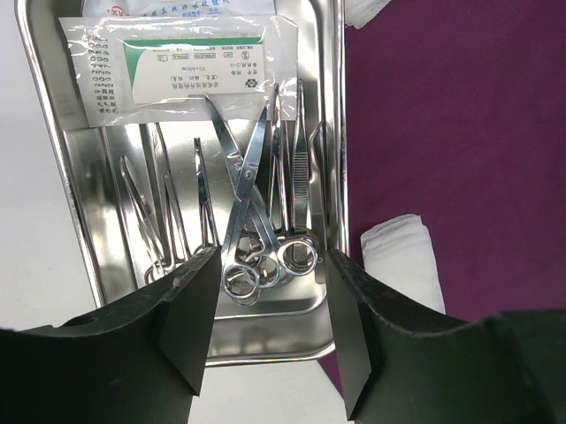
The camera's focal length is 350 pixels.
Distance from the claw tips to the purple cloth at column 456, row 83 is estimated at 17.0 cm.
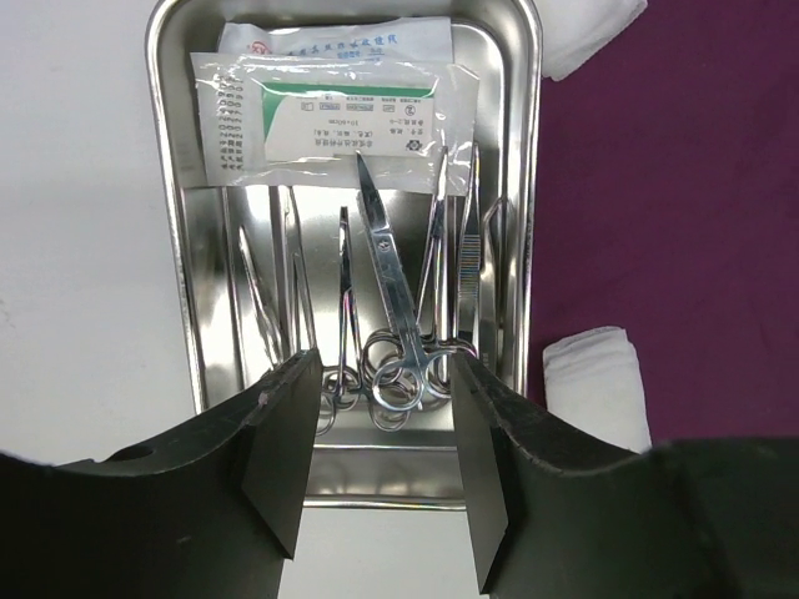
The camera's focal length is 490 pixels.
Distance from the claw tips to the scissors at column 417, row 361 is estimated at 11.6 cm.
